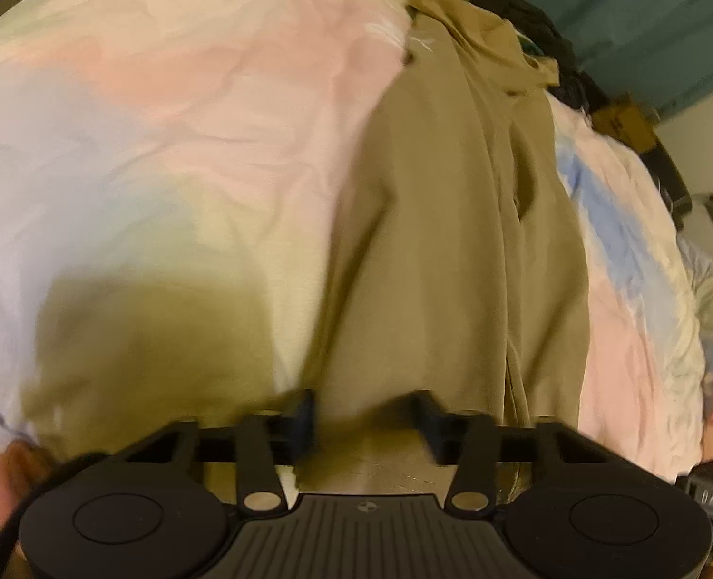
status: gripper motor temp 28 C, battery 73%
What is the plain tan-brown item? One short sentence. It's a long piece of fabric, probably a garment, laid out with folds in it.
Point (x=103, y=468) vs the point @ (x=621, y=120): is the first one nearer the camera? yes
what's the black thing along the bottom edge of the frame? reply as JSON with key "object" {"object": "robot gripper"}
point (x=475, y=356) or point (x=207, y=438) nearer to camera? point (x=207, y=438)
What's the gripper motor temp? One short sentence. The gripper motor is at 28 C.
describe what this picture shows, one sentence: A wrist or handheld camera view of a black gripper over a tan-brown piece of fabric lying on a pastel multicoloured sheet.
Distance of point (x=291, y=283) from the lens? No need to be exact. 165 mm
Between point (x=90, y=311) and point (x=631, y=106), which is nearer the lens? point (x=90, y=311)
